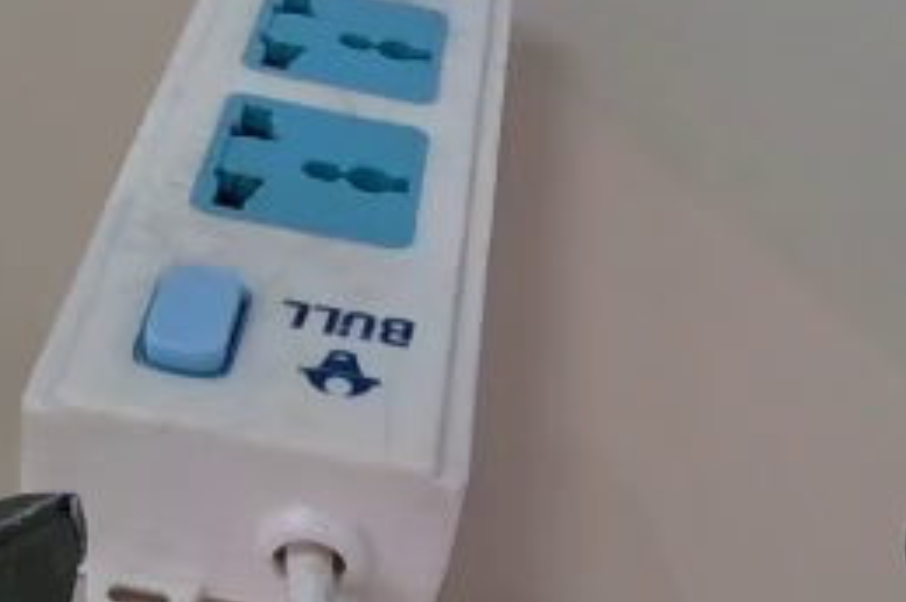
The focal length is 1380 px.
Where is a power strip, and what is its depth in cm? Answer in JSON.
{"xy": [253, 379], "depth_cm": 18.5}
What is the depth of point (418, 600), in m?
0.194
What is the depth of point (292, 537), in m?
0.185
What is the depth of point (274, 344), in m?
0.190
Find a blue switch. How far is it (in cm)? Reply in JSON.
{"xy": [190, 327], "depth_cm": 18.4}
